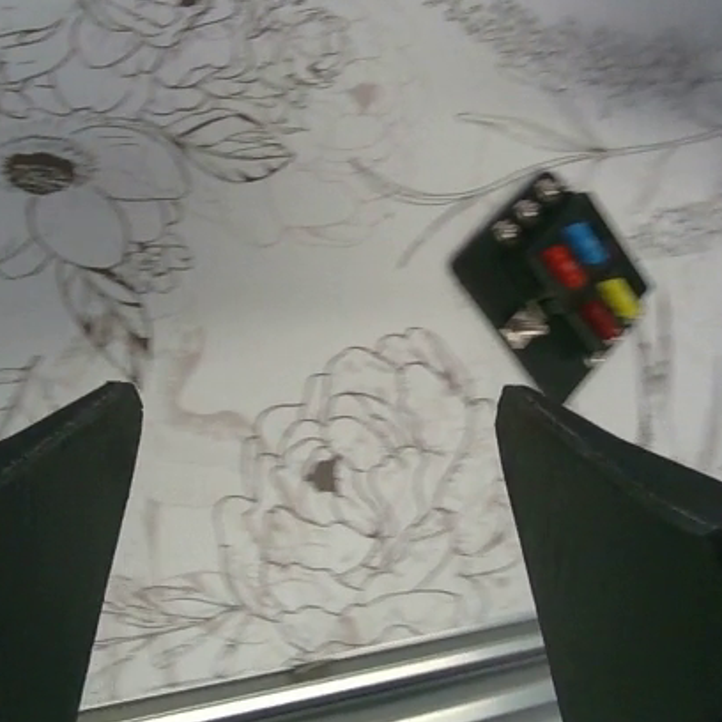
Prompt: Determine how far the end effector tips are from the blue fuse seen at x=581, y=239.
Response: 187 mm

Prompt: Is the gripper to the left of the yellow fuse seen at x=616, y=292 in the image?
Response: yes

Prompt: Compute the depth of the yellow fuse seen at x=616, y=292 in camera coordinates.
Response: 296 mm

